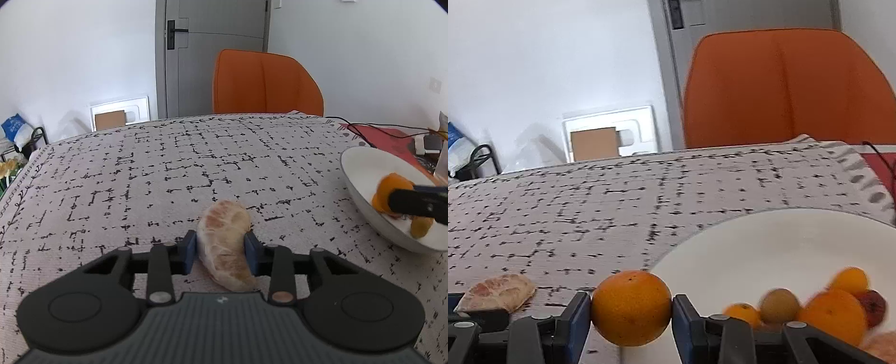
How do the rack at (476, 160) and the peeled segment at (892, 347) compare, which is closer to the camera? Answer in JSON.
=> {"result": "peeled segment"}
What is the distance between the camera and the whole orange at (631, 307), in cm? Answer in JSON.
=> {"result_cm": 11.8}
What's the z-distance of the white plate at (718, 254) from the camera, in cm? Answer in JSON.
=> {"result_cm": 24.2}
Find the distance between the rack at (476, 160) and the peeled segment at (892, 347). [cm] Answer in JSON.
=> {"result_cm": 198.5}
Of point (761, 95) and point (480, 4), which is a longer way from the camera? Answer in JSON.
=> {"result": "point (480, 4)"}
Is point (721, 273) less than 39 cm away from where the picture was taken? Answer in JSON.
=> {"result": true}
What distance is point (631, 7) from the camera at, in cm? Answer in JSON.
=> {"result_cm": 151.3}
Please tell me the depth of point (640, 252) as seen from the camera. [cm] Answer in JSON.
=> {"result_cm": 29.9}
